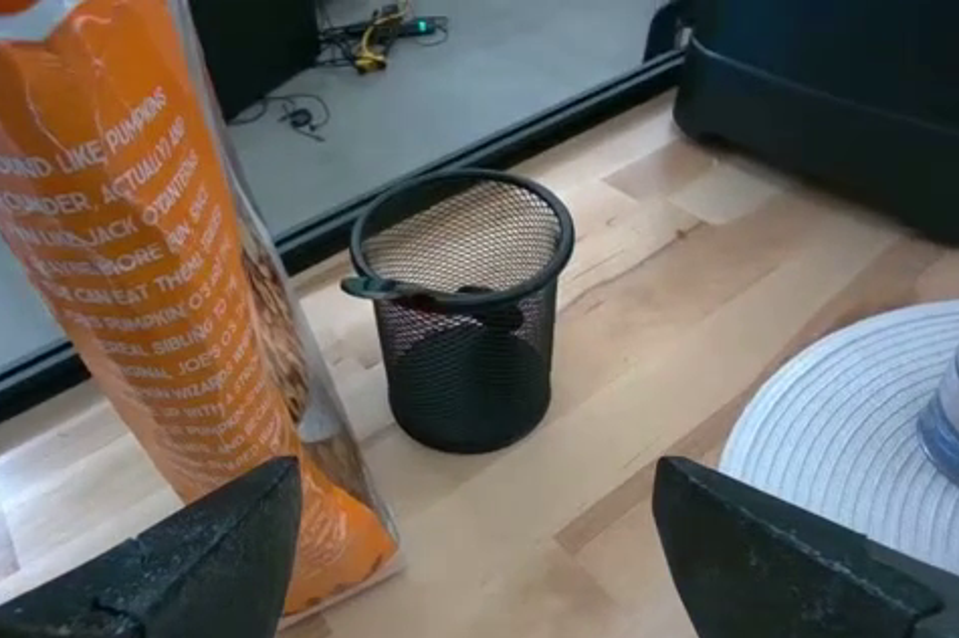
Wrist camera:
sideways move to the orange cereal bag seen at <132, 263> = left: 6 cm
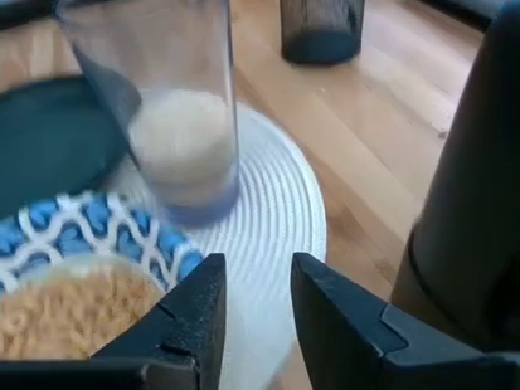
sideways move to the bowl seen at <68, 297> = left: 11 cm
